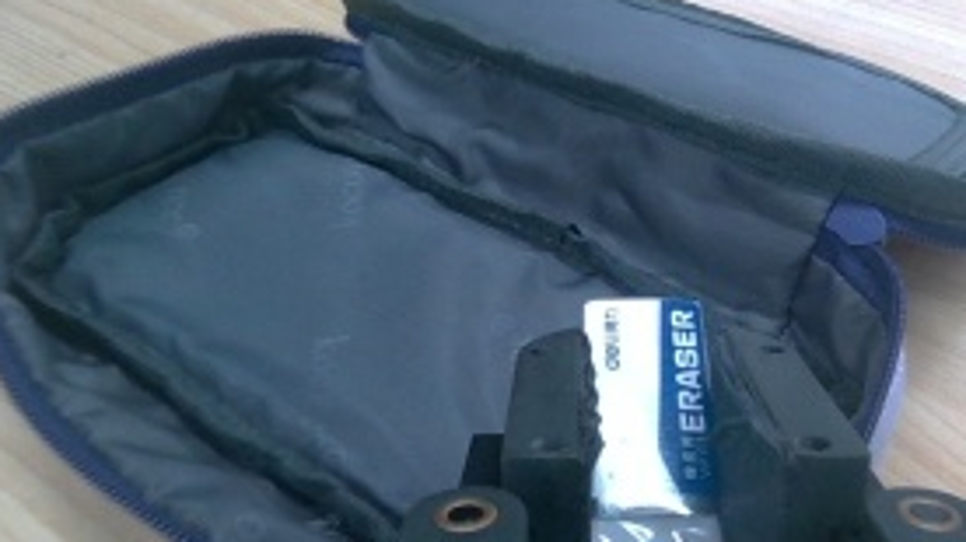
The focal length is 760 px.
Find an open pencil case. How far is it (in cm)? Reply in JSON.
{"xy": [285, 298], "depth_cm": 19.7}
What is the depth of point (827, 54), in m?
0.240
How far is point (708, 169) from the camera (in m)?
0.189
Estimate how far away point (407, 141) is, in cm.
23.3
